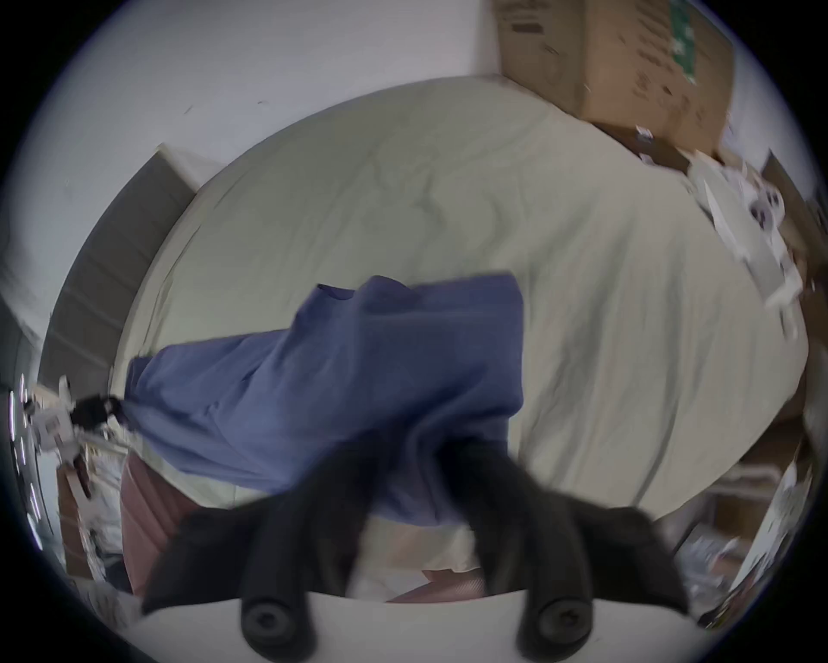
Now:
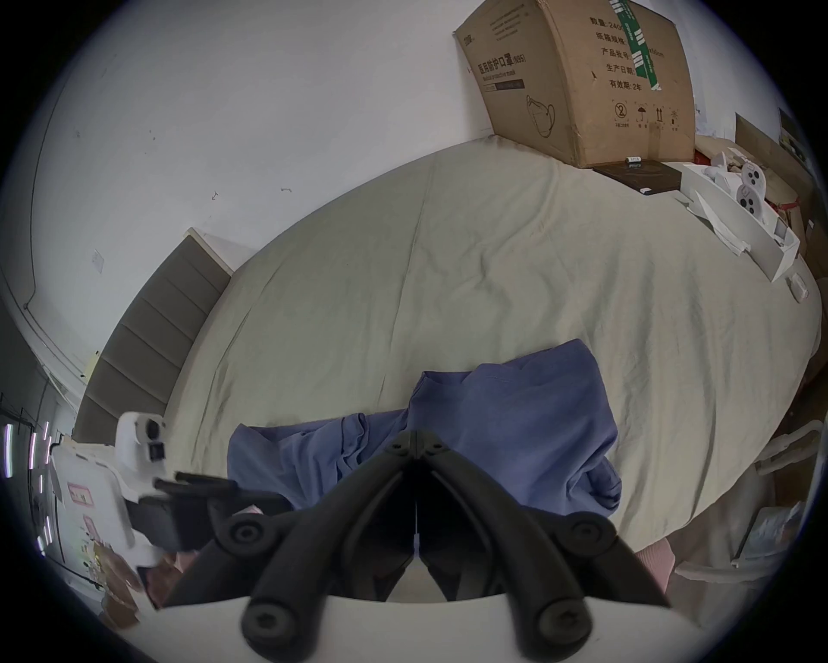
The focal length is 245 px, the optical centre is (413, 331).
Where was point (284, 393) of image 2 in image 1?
[208, 307]
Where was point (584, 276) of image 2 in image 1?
[544, 213]
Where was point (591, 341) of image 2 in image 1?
[531, 282]
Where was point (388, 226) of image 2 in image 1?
[349, 140]
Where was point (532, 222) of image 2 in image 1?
[502, 151]
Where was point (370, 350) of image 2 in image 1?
[287, 263]
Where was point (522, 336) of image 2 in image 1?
[448, 263]
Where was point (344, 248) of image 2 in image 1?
[300, 161]
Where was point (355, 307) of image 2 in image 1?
[288, 218]
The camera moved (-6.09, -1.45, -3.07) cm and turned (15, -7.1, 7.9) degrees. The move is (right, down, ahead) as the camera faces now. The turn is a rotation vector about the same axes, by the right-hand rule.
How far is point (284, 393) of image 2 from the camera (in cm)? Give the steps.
In image 1: (208, 307)
Lens distortion: too large to triangulate
Estimated depth ≈ 32.5 cm
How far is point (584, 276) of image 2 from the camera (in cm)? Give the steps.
In image 1: (544, 213)
Lens distortion: too large to triangulate
Estimated depth ≈ 23.9 cm
